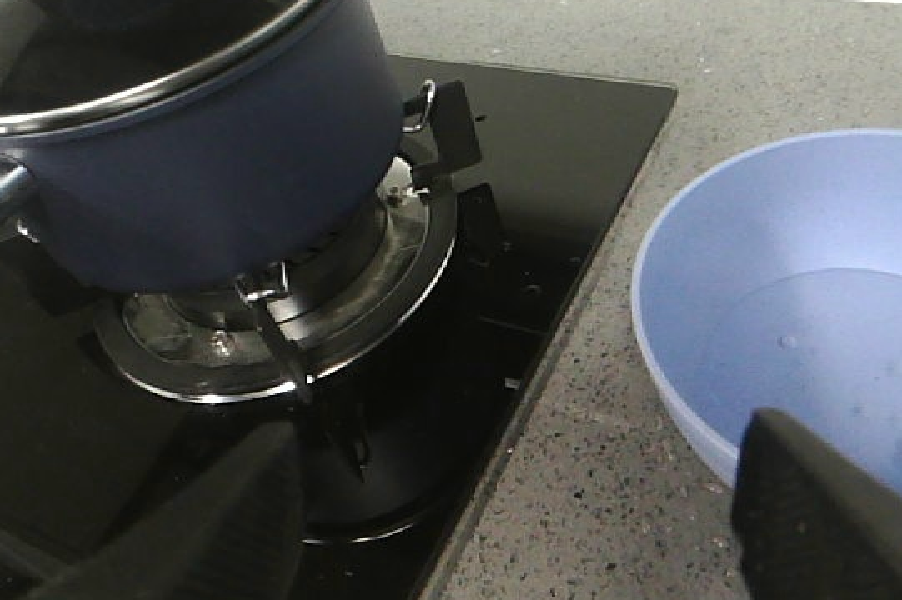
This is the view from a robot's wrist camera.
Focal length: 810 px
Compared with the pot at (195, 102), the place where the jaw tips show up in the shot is lower.
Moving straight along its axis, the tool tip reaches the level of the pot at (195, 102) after 6.2 in.
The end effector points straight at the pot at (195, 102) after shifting 4.0 in to the left and 1.0 in up.
